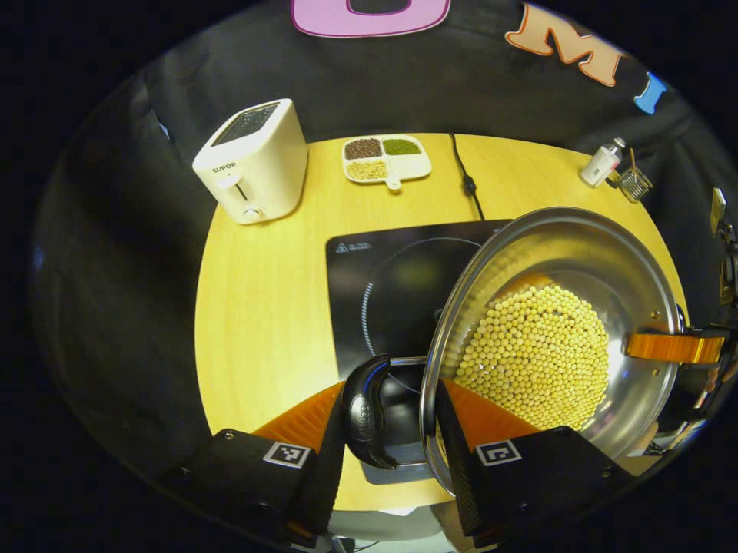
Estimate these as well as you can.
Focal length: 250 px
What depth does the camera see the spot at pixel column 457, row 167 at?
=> Approx. 40.4 centimeters
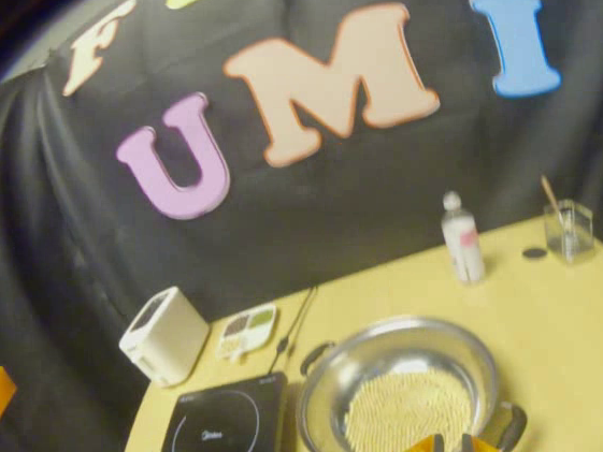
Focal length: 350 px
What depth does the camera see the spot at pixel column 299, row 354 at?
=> Approx. 62.7 centimeters
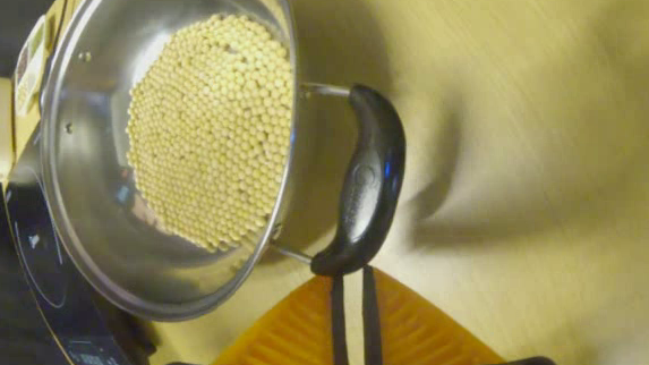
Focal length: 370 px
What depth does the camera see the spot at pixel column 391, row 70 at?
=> Approx. 19.2 centimeters
